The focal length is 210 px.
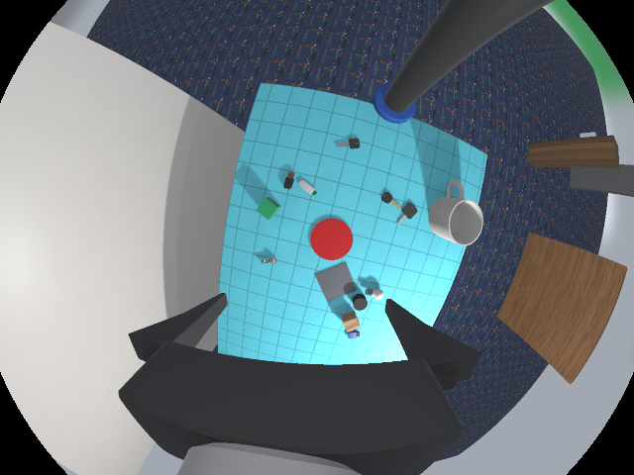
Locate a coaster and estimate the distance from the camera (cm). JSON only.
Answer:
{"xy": [331, 238], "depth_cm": 42.7}

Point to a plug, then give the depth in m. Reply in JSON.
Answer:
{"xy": [307, 187], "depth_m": 0.406}

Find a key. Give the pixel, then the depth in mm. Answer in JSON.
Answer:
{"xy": [389, 199], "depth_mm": 406}

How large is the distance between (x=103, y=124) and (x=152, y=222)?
12.93 inches

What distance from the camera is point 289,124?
0.384 m

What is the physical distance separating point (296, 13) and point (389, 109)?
5.138ft

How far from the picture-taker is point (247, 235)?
435mm

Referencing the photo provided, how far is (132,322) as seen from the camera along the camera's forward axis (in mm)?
441

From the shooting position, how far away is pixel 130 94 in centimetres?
26.7

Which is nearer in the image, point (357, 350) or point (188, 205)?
point (357, 350)

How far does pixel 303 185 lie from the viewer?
405mm

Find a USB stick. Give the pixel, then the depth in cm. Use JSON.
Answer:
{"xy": [289, 180], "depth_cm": 39.9}

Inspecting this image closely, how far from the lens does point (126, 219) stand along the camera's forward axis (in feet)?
1.279

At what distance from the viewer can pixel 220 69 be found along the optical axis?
1.080 meters

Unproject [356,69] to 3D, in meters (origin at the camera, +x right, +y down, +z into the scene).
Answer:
(0.252, -1.081, 1.069)

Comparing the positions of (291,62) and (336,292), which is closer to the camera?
(336,292)

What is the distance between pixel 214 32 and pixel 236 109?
858mm

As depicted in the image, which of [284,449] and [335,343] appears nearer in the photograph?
[284,449]

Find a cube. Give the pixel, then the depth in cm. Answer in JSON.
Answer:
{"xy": [267, 208], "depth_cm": 39.1}

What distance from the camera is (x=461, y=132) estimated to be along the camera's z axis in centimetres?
111.8

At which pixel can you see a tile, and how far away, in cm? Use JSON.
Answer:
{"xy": [336, 282], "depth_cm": 44.8}

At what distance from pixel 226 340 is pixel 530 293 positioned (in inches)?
82.10

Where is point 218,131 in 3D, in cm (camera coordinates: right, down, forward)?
(-39.4, -42.6, 72.2)
